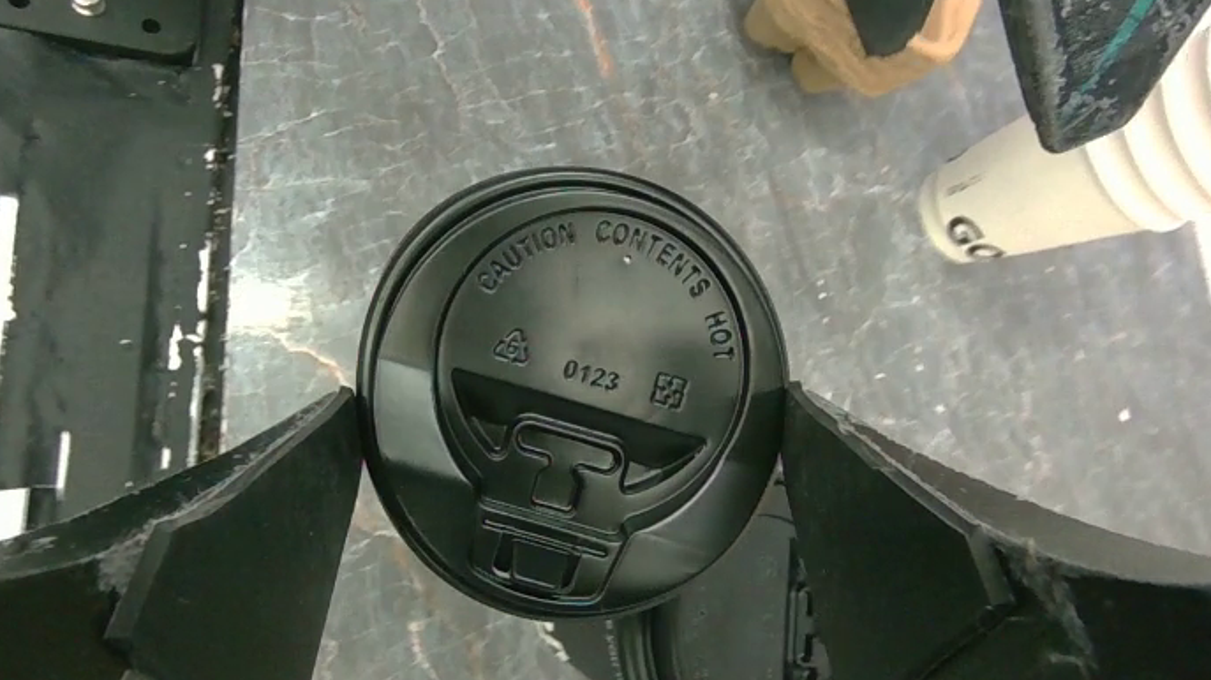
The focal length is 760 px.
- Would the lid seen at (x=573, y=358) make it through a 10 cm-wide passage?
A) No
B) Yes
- B
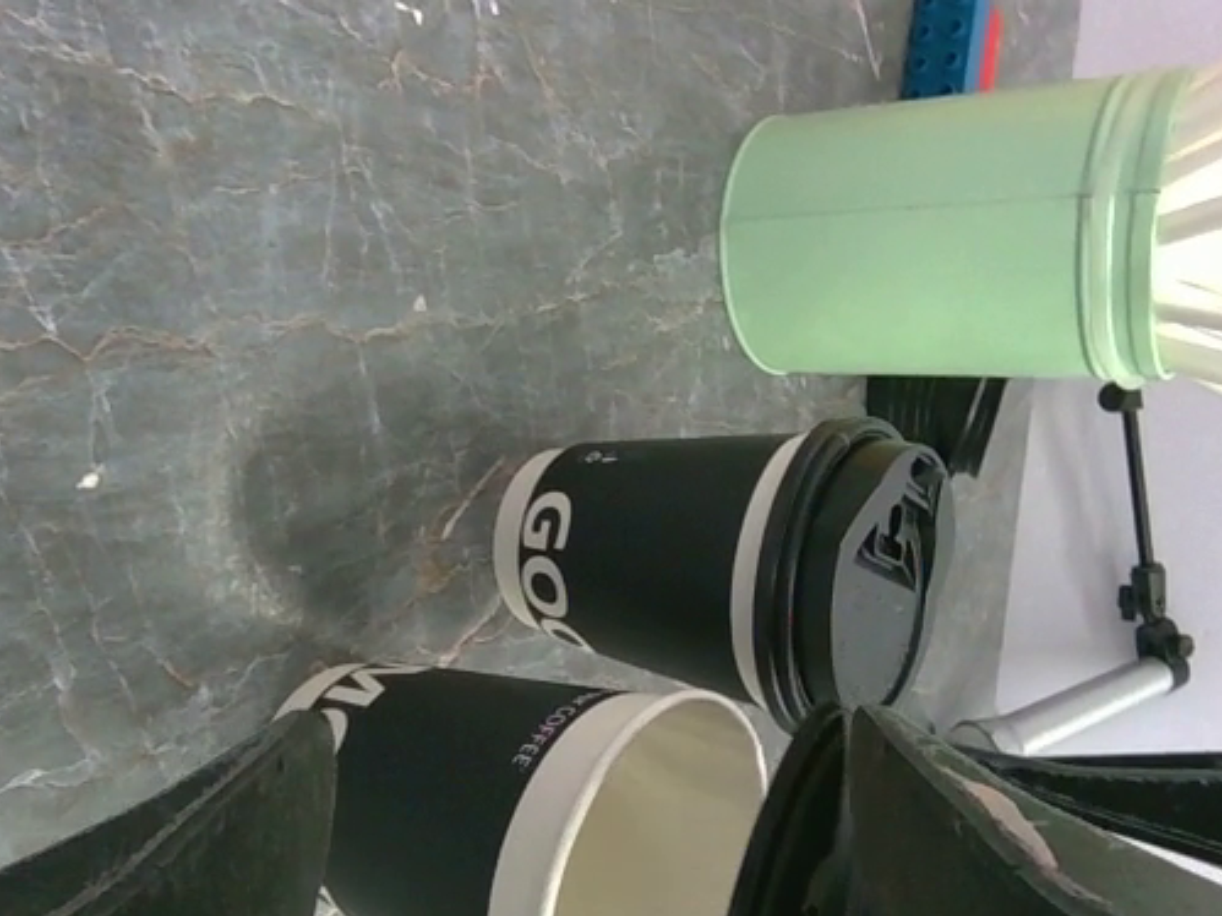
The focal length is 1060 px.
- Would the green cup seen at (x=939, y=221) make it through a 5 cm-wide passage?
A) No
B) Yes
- A
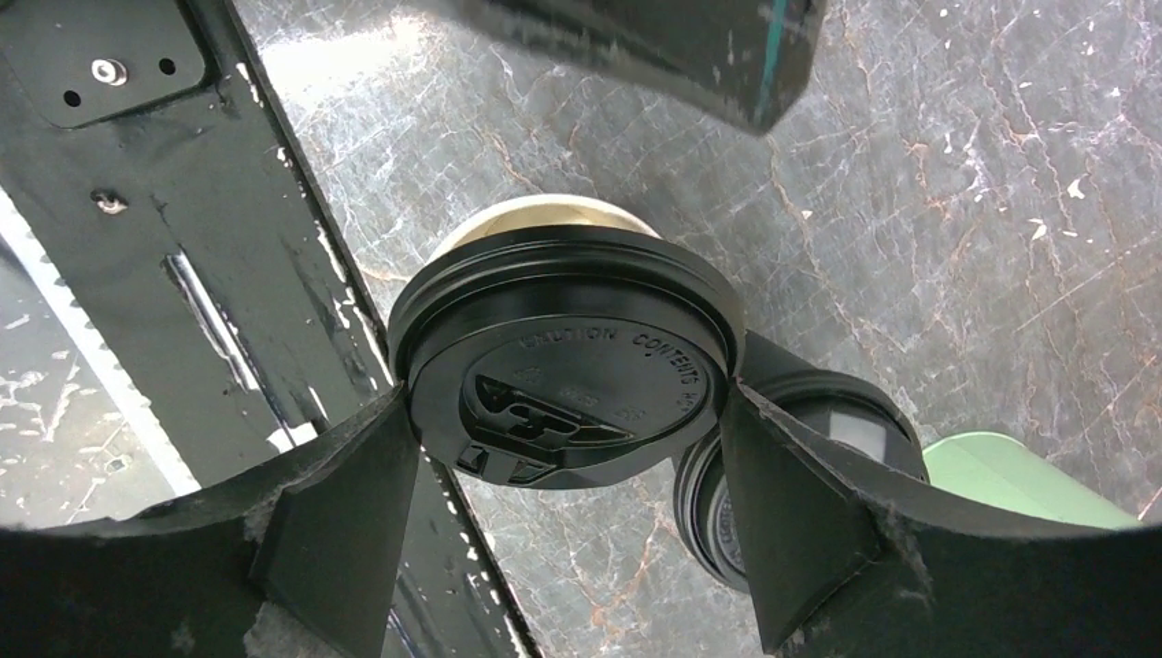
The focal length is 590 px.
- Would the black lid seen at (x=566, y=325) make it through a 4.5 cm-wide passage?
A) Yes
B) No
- B
